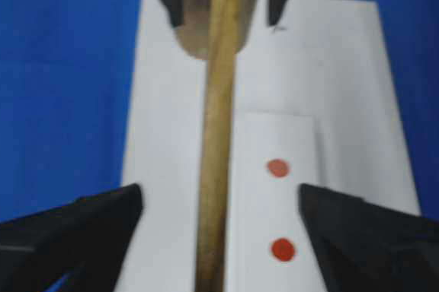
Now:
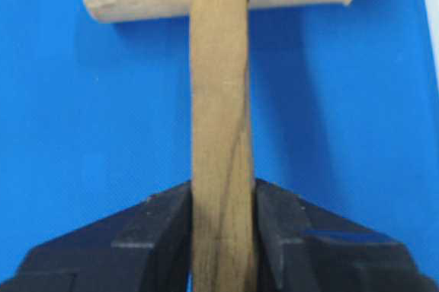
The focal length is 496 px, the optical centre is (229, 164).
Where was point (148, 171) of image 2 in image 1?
out of view
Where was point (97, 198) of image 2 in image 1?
out of view
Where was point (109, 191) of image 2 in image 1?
out of view
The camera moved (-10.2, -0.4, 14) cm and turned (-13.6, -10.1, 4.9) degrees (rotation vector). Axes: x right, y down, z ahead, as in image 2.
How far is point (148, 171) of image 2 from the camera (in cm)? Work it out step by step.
Same point in image 1: out of view, so can't triangulate
Depth: about 20.9 cm
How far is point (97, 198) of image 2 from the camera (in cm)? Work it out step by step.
Same point in image 1: out of view, so can't triangulate
Depth: about 20.9 cm
